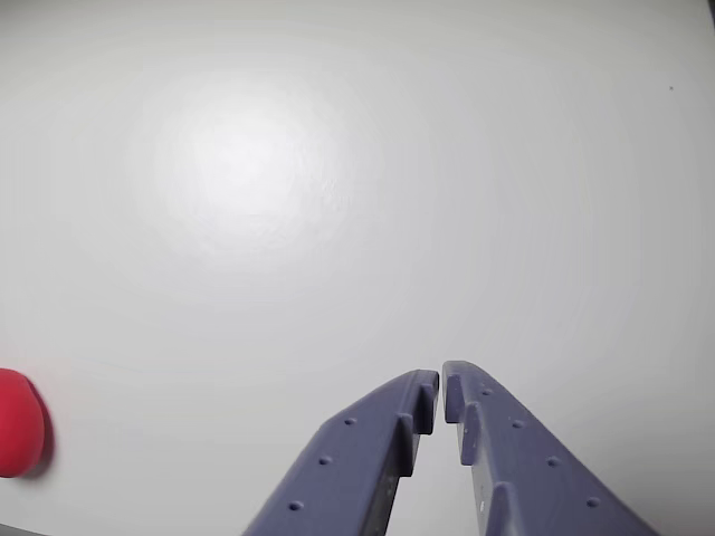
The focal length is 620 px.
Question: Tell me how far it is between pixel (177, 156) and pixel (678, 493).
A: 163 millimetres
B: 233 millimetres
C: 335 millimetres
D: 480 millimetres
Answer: C

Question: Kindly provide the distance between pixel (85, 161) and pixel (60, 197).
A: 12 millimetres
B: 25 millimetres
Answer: B

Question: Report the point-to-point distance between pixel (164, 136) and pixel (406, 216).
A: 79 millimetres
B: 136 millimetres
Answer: B

